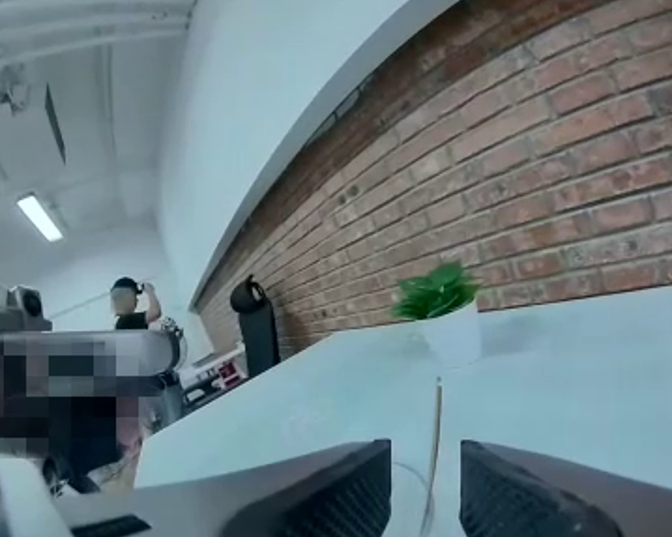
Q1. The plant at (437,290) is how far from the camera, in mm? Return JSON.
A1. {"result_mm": 415}

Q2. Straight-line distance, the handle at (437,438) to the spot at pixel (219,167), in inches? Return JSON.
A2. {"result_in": 57}

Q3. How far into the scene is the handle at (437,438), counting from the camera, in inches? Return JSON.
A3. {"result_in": 11}

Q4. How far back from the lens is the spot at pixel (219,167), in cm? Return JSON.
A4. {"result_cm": 137}

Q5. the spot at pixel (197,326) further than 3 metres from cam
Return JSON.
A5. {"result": true}

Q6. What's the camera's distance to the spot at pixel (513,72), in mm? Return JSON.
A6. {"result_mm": 424}

